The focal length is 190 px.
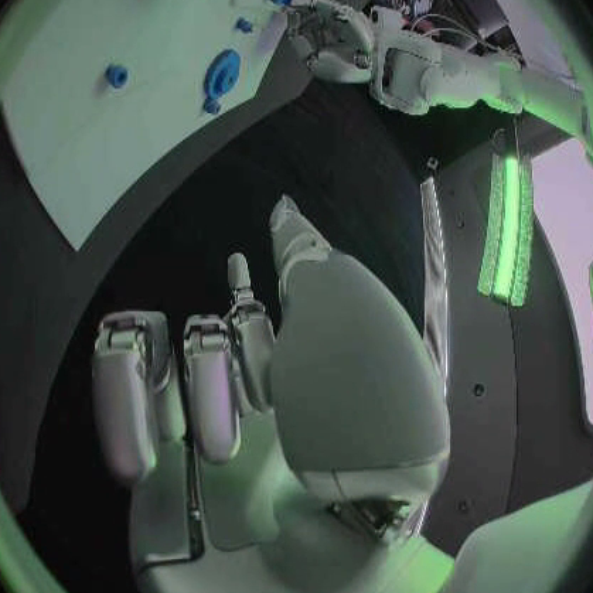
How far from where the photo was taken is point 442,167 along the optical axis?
81.87 inches

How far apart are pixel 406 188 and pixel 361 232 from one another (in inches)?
54.91

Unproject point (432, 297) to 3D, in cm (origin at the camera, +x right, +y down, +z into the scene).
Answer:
(148.4, 1.3, 178.3)

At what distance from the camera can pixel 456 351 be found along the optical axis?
132.8 centimetres

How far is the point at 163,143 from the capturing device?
181 mm

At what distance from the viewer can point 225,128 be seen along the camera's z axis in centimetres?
33.7

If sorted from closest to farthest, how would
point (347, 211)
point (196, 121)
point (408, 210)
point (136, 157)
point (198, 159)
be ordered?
point (136, 157)
point (196, 121)
point (198, 159)
point (347, 211)
point (408, 210)

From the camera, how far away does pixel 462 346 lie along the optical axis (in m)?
1.298

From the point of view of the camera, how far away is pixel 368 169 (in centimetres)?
145.1

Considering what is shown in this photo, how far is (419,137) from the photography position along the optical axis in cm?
200.8

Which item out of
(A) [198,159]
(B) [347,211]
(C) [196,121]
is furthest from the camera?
(B) [347,211]

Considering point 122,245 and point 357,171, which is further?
point 357,171

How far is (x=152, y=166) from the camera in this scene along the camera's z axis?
196mm

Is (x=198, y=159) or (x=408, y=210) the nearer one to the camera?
(x=198, y=159)

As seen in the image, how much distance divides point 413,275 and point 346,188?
110.2 cm

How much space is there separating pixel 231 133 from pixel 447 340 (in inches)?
79.21

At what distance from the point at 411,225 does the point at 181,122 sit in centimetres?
227.9

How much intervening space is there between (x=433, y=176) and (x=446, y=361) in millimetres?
2222

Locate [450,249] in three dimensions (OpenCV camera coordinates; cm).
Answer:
(172.9, -41.6, 170.9)

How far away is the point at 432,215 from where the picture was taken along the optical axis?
2.105 m

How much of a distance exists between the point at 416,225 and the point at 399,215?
20.84 inches

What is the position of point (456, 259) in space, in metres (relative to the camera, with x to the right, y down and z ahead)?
(1.713, -0.313, 1.613)
